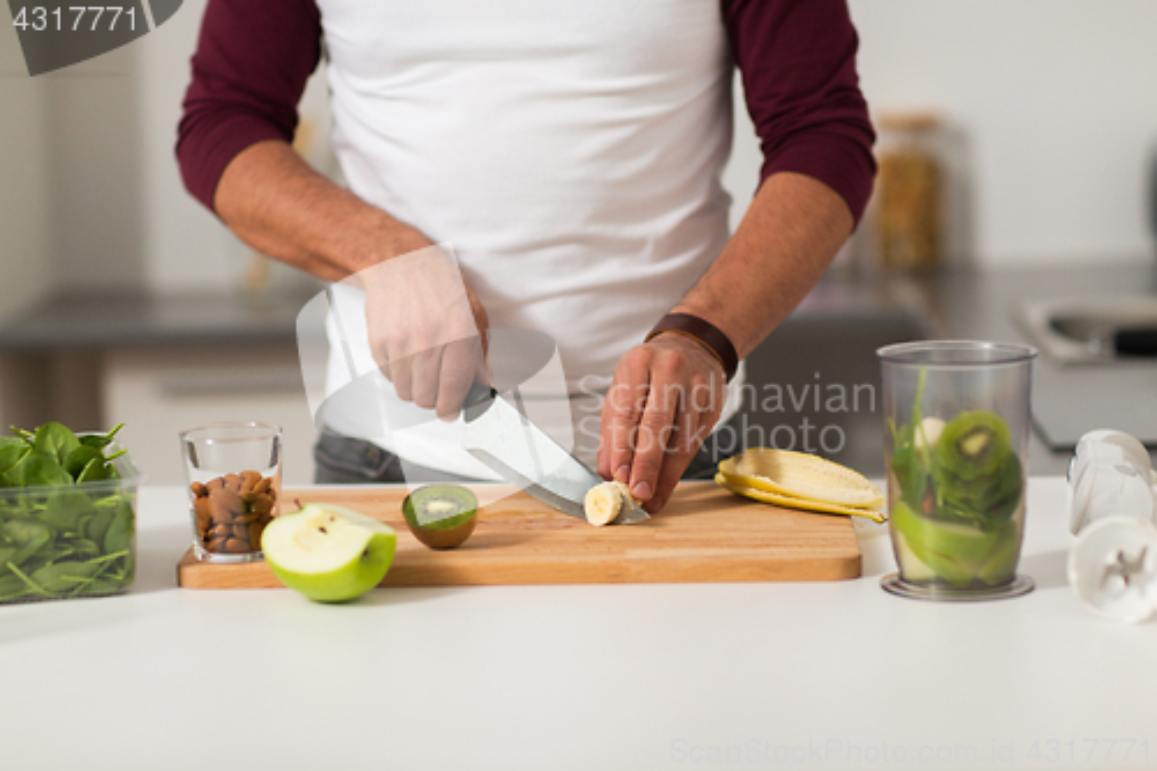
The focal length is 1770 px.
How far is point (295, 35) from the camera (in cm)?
134.3
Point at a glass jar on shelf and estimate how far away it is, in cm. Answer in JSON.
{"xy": [910, 193], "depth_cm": 236.4}
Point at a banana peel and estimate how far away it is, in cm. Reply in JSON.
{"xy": [801, 482], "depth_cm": 112.0}
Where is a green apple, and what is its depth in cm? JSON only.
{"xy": [329, 552], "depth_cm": 98.8}
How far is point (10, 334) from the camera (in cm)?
202.3
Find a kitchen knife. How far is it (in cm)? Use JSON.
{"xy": [528, 454], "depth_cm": 113.6}
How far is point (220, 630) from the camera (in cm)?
96.8
